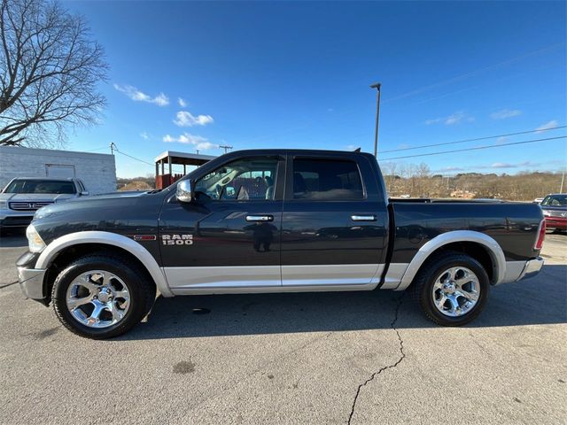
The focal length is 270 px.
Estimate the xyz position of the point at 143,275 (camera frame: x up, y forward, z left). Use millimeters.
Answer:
(-659, 2771, 1451)

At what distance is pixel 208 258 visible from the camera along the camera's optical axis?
9.00ft

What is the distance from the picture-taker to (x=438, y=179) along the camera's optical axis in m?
42.3

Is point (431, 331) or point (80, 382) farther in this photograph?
point (431, 331)

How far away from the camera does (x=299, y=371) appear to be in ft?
7.48

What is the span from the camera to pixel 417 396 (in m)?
2.02

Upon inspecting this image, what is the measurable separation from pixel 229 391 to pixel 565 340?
346 cm

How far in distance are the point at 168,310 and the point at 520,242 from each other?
4.23 meters

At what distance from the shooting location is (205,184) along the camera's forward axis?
2832 millimetres

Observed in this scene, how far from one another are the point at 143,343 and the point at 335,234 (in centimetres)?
221

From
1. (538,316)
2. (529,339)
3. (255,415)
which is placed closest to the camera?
(255,415)

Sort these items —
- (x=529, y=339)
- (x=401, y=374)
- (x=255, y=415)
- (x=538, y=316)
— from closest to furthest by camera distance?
(x=255, y=415) < (x=401, y=374) < (x=529, y=339) < (x=538, y=316)

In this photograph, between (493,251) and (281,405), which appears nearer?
(281,405)

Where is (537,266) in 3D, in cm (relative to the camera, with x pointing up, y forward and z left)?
(-63, 307, -293)

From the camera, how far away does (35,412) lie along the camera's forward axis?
72.2 inches

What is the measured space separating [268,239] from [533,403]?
242 cm

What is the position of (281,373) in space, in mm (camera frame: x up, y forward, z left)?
(-1362, 2258, 19)

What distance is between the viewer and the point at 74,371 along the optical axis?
2.24m

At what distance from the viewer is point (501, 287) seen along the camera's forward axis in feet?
14.0

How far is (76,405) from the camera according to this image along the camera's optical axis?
1.90m

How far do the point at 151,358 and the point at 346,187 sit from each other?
8.36 ft

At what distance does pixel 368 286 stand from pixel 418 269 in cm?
61

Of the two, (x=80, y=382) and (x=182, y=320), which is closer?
(x=80, y=382)
